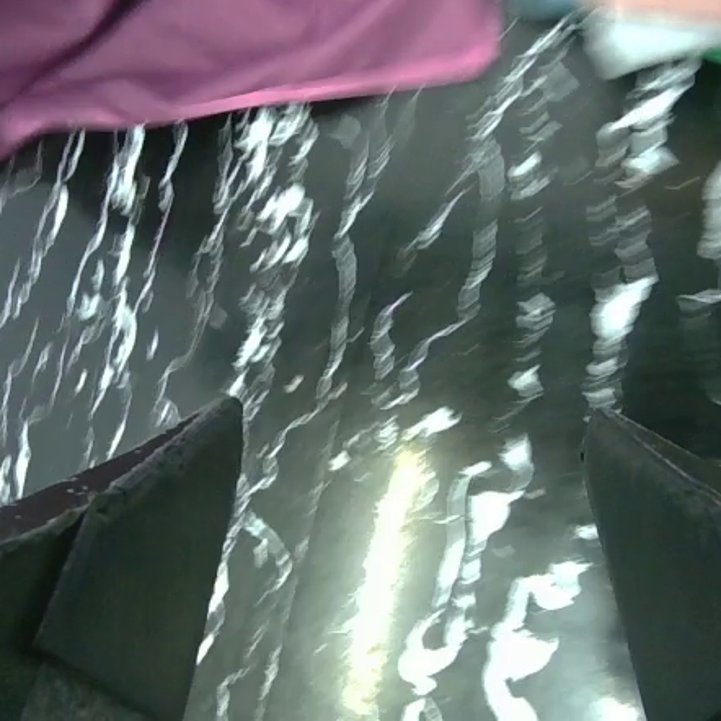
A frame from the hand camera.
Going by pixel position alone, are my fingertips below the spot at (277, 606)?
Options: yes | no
no
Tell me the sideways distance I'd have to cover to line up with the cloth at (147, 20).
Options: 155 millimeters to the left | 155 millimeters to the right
155 millimeters to the left
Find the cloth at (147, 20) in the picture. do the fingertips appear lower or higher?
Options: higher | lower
lower
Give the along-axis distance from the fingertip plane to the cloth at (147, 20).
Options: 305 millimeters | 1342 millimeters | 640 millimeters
305 millimeters
